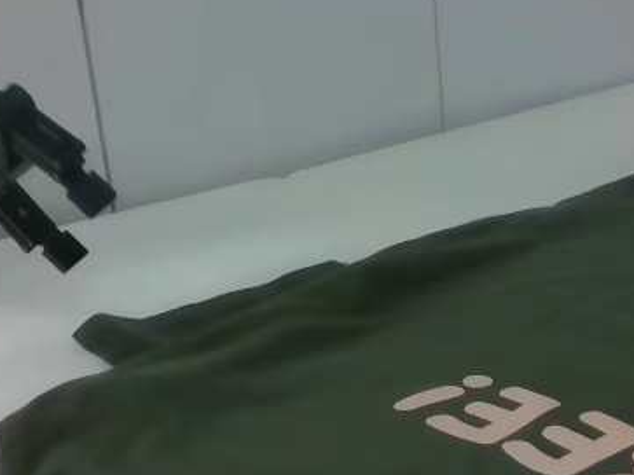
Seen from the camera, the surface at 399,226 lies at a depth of 78.1 centimetres.
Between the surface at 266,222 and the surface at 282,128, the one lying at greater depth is the surface at 282,128.
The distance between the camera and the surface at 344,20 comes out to 104.9 centimetres.
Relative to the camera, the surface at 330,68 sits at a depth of 104.9 centimetres.
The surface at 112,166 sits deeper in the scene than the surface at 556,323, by 39.3 centimetres.
